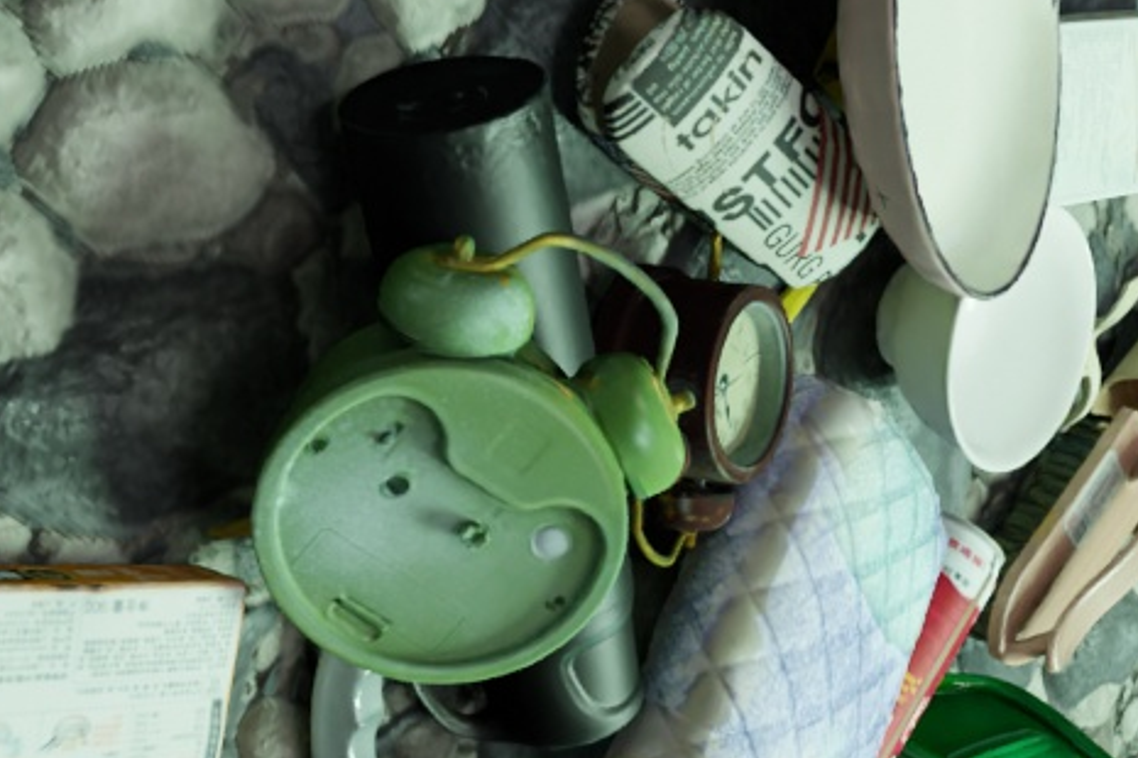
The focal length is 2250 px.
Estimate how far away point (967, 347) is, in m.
0.965
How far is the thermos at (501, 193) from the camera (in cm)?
77.4
